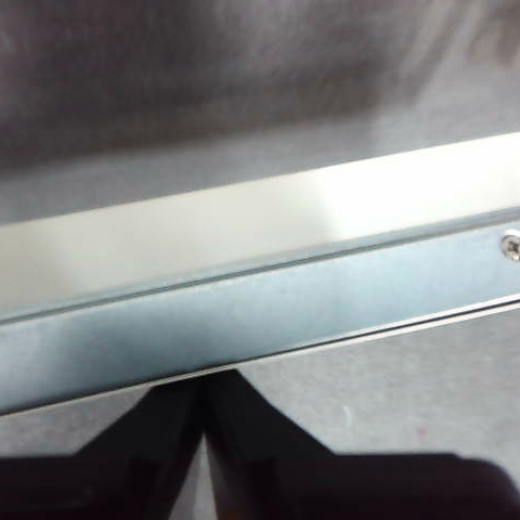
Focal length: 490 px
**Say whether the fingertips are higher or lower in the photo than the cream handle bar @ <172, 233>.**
lower

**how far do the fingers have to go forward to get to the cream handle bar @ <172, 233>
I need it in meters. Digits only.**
0.022

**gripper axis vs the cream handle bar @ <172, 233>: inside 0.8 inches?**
no

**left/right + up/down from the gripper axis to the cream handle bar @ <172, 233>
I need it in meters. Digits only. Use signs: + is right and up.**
-0.009, 0.031

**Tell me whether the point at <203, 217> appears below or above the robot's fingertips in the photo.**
above

